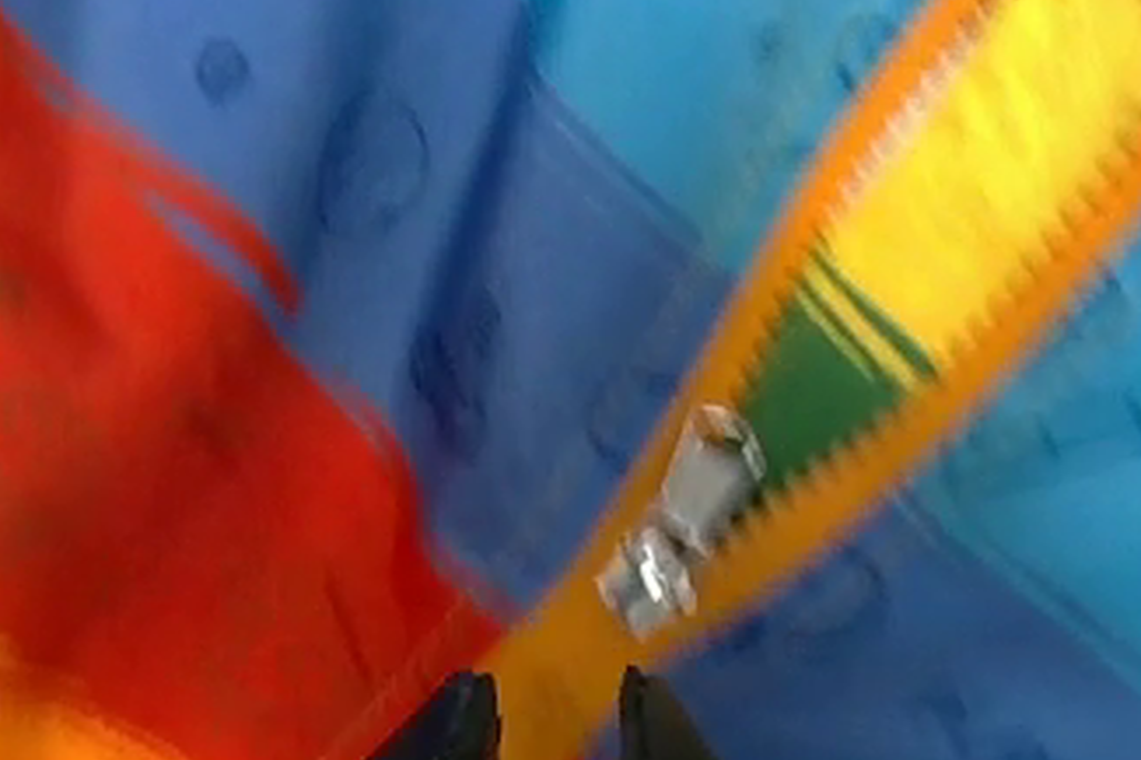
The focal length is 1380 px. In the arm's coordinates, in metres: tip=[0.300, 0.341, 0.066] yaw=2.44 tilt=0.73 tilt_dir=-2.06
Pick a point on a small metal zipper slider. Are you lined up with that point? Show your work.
Small metal zipper slider: pixel (663, 583)
Going straight down, the gripper lands at: (614, 636)
Error right in the picture ≈ 0.006 m
Error up in the picture ≈ 0.008 m
Picture right, in the arm's axes = (cos(yaw), sin(yaw)) = (cos(2.44), sin(2.44)) = (-0.764, 0.645)
Picture up, in the arm's axes = (-sin(yaw), cos(yaw)) = (-0.645, -0.764)
Move = error right × picture right + error up × picture up = 0.006 × (-0.764, 0.645) + 0.008 × (-0.645, -0.764) = (-0.010, -0.002) m
New position = tip + move = (0.300, 0.341) + (-0.010, -0.002) = (0.290, 0.339) m
Length of the move = √((-0.010)² + (-0.002)²) = 0.010 m
Lined up (within 0.02 m)? 0.010 < 0.02, so yes
